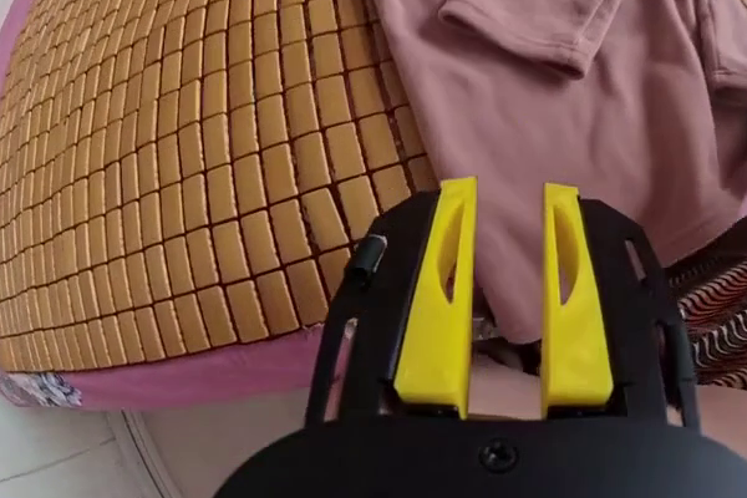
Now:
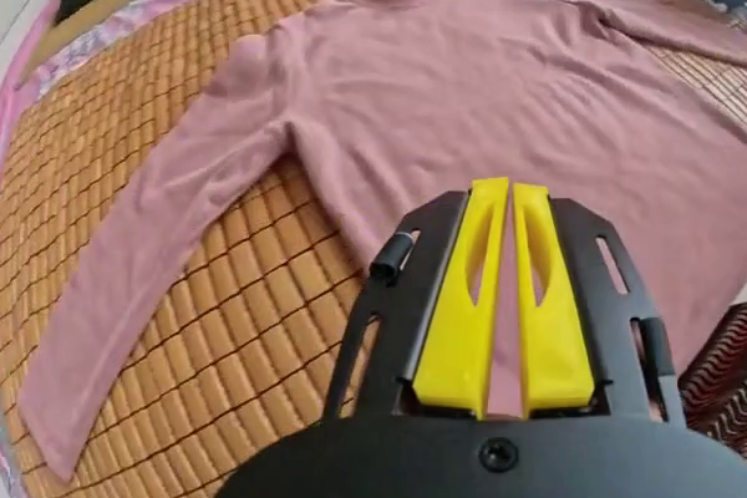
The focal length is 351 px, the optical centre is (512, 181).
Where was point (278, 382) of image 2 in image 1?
[244, 113]
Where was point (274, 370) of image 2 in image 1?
[246, 100]
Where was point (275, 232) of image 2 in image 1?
out of view
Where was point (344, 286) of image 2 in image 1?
[347, 36]
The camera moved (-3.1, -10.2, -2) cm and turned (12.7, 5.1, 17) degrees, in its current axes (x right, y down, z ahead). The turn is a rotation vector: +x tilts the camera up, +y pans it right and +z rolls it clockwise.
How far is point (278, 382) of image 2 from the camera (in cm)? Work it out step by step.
Match in image 1: (244, 113)
Lens distortion: too large to triangulate
Depth by eye ≈ 21.5 cm
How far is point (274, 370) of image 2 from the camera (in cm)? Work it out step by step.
Match in image 1: (246, 100)
Lens distortion: too large to triangulate
Depth by eye ≈ 21.9 cm
